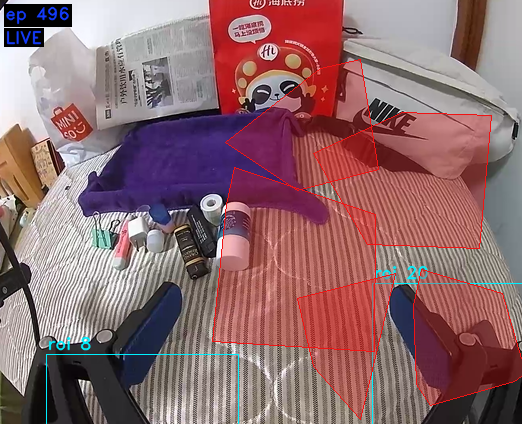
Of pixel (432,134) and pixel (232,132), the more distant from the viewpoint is pixel (232,132).
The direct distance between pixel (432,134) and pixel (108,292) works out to 20 inches.
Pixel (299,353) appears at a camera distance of 8 inches.
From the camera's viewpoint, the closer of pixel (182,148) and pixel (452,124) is pixel (452,124).
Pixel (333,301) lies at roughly 9 inches from the camera.
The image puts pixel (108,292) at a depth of 10 inches.
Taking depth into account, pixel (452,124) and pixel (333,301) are 12 inches apart.
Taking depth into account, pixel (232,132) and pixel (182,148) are 4 inches apart.
